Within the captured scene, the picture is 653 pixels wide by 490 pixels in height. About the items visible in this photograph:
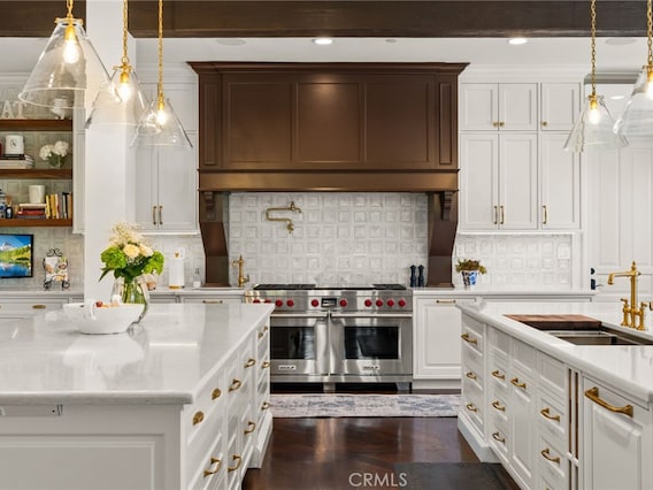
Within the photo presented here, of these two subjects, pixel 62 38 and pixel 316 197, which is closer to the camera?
pixel 62 38

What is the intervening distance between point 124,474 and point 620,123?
247cm

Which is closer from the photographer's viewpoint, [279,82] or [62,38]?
[62,38]

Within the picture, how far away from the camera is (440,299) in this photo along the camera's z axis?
5463 millimetres

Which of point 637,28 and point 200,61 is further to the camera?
point 200,61

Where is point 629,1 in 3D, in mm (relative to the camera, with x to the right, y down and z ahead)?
(1996, -1602, 4063)

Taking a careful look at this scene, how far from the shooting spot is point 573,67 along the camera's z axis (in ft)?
18.4

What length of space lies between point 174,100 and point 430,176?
7.91ft

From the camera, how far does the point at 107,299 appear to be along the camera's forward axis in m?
4.30

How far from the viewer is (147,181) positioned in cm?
563

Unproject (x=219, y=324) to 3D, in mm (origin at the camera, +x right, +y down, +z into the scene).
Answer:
(-532, 396, 3066)

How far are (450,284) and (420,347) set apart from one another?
0.68 metres

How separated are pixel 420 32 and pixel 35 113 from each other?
3.75 meters

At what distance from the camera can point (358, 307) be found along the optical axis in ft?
17.9

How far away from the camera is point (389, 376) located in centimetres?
544

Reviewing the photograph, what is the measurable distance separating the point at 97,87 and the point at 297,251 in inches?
142

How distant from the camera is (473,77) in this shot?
566 centimetres

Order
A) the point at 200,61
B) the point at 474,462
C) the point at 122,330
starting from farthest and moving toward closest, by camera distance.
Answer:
the point at 200,61
the point at 474,462
the point at 122,330

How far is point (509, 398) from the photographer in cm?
319

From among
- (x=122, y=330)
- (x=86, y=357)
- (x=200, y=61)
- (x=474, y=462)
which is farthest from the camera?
(x=200, y=61)

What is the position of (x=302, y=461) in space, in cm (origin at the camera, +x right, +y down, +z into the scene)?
(-14, 129, 367)

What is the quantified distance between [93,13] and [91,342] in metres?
2.73

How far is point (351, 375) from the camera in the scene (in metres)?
5.44
